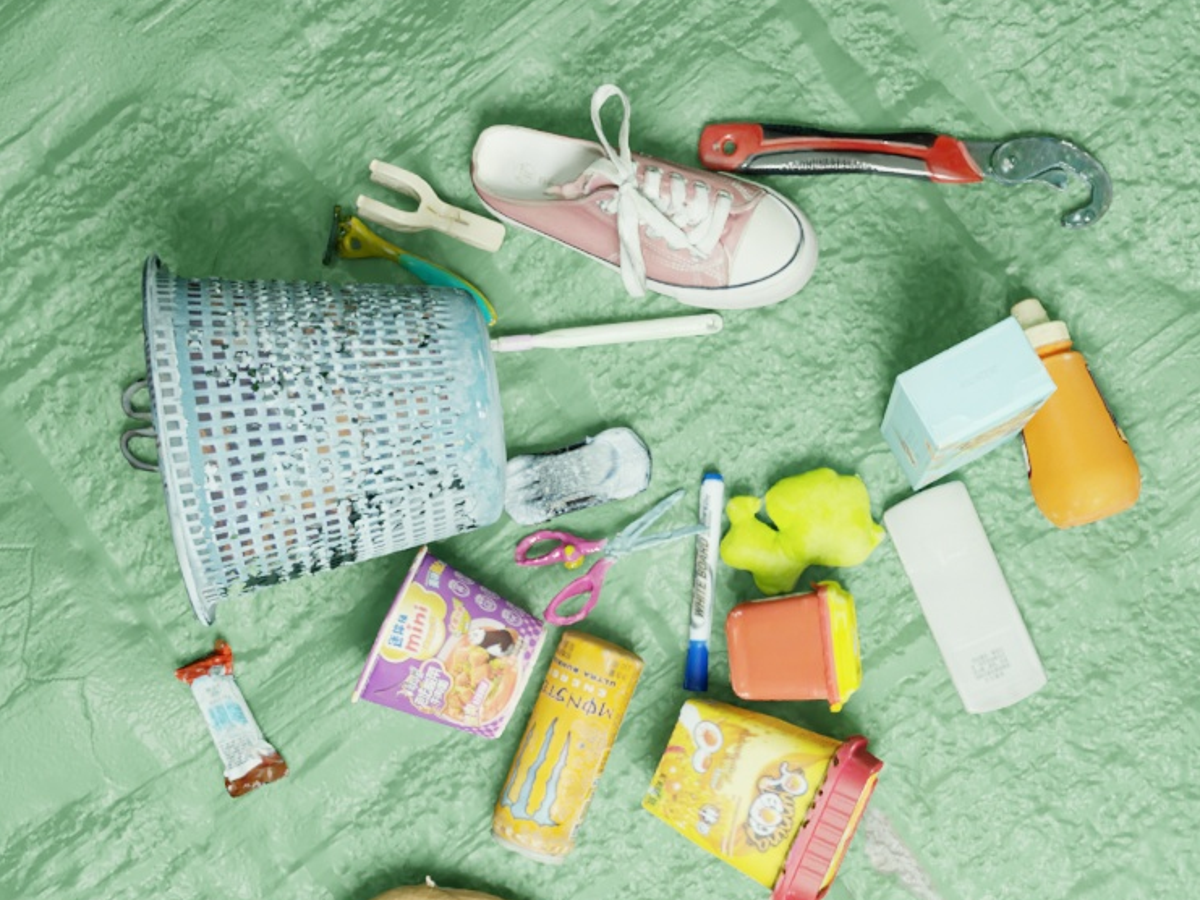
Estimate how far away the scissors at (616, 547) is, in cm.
97.7
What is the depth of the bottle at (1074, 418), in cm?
95.6
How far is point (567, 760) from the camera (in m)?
0.949
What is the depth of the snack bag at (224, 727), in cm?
101.3
